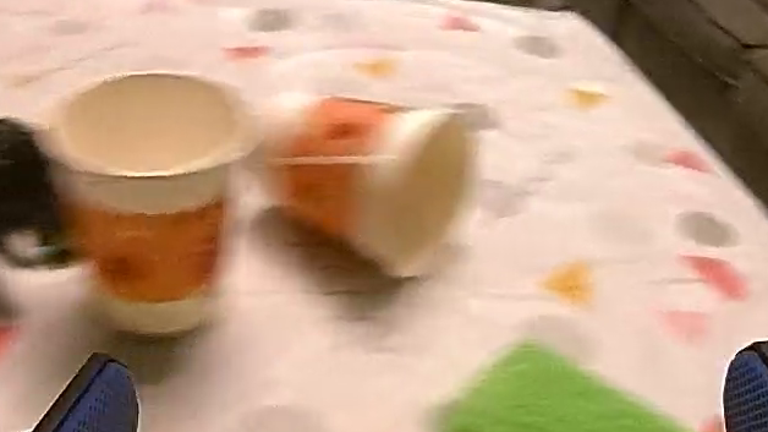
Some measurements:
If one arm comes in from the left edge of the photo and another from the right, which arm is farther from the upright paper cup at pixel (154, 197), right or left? right
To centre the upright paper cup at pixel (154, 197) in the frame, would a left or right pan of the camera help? left
